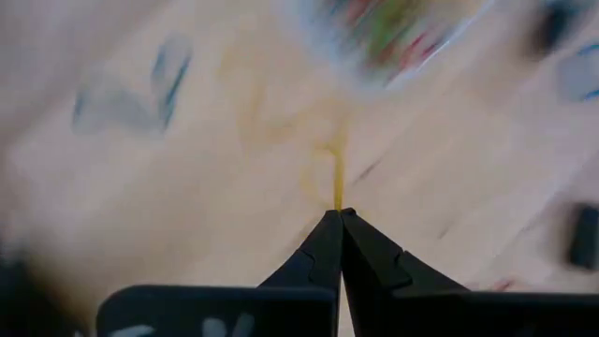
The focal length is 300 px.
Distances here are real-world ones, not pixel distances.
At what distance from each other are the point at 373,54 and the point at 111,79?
0.772ft

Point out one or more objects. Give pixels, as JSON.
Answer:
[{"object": "yellow rubber band", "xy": [339, 179]}]

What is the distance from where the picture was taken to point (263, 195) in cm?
26.9

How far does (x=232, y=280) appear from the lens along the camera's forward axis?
10.49 inches

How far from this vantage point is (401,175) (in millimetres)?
273

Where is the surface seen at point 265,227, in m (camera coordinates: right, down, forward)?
(-0.033, 0.048, 0.268)

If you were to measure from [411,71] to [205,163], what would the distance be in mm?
203

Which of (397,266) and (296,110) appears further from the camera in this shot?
(296,110)

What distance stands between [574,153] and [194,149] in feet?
1.138

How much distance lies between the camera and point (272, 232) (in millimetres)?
268

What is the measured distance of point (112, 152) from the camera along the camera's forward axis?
0.267 m

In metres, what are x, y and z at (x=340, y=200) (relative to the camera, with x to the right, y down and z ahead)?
(0.034, 0.025, 0.271)

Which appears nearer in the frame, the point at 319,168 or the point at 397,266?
the point at 397,266

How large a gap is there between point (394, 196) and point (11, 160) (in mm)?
340

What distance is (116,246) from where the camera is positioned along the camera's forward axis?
10.43 inches

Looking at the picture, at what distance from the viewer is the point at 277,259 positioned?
10.55 inches

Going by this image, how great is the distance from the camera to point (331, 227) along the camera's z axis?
88 millimetres
